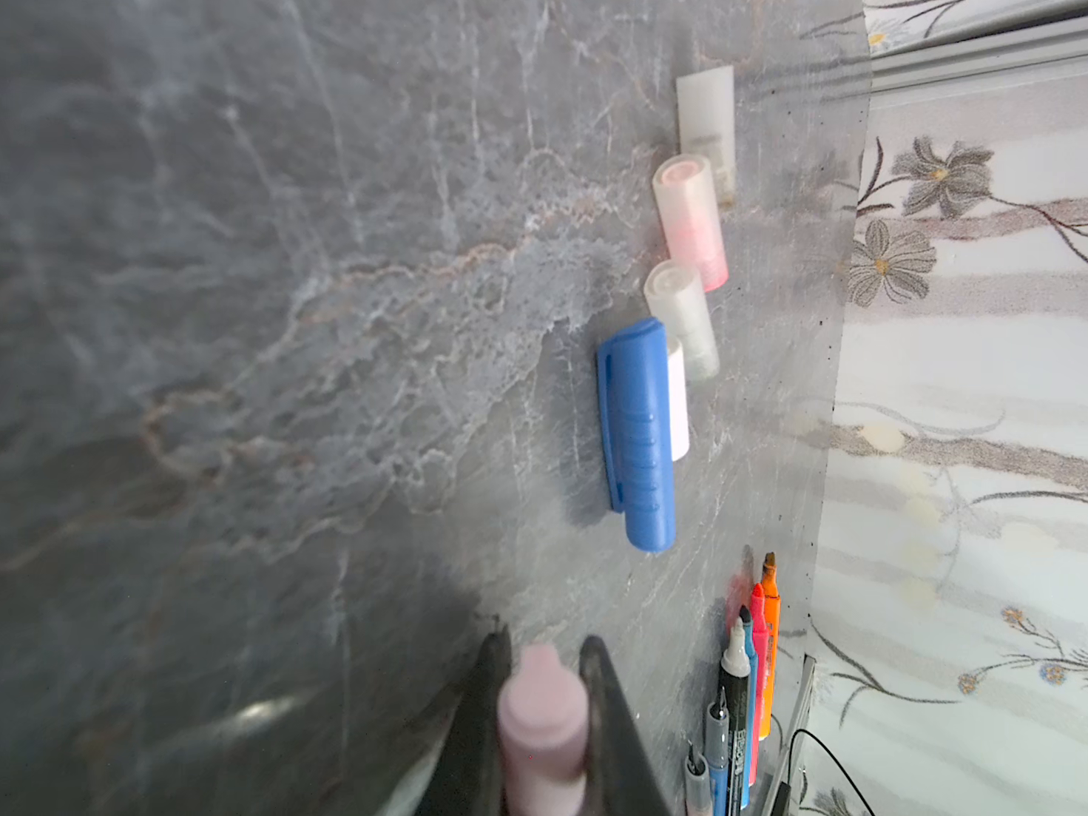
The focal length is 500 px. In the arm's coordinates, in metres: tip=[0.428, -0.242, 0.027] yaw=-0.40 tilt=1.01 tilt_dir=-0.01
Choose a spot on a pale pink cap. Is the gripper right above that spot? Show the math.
Pale pink cap: at (541, 717)
Where the gripper would land: (499, 633)
Offset right in the image ≈ -0.021 m (measured in the arm's xy plane; from this camera angle, the point appears right of the landing spot)
Offset up in the image ≈ 0.009 m (measured in the arm's xy plane; from this camera angle, the point appears below the landing spot)
Image right, in the arm's axes = (cos(yaw), sin(yaw)) = (cos(-0.40), sin(-0.40)) = (0.921, -0.389)
Image up, in the arm's axes = (-sin(yaw), cos(yaw)) = (0.389, 0.921)
Move = offset right · image right + offset up · image up = -0.021 · (0.921, -0.389) + 0.009 · (0.389, 0.921) = (-0.016, 0.016) m
Target = tip + move = (0.428, -0.242) + (-0.016, 0.016) = (0.412, -0.226) m
Length of the move = √((-0.016)² + 0.016²) = 0.023 m
Lined up (within 0.02 m)? 0.023 ≥ 0.02, so no
